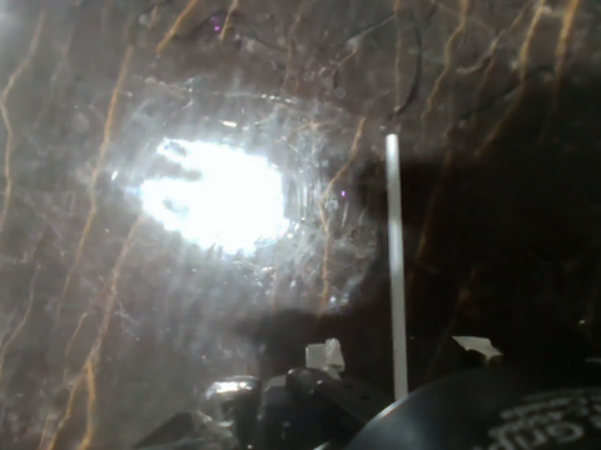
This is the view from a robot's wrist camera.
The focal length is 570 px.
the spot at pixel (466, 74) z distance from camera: 0.251 meters.
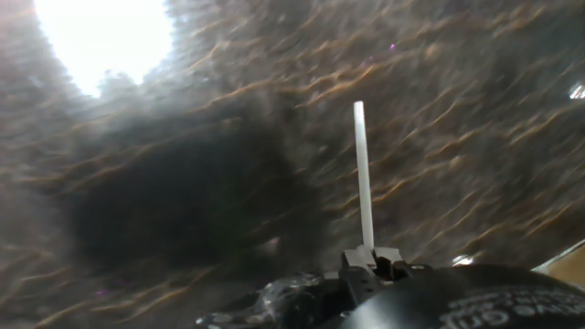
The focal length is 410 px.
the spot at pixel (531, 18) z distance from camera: 0.534 meters.
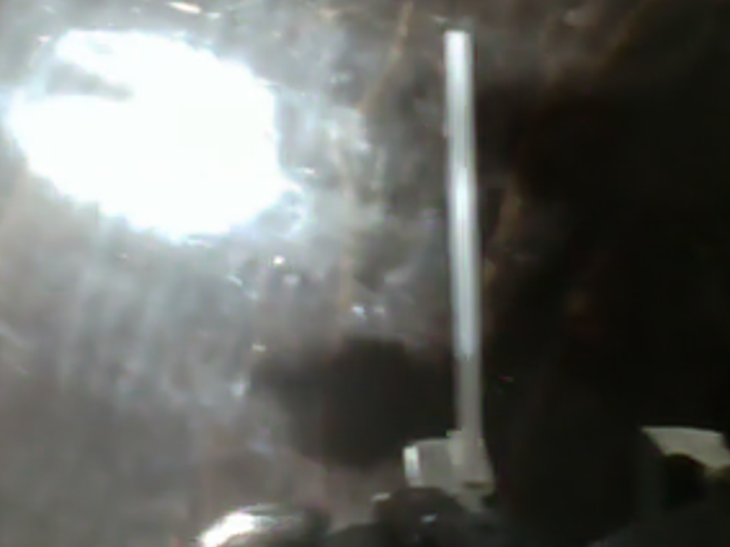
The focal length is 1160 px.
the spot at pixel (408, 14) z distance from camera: 0.306 meters.
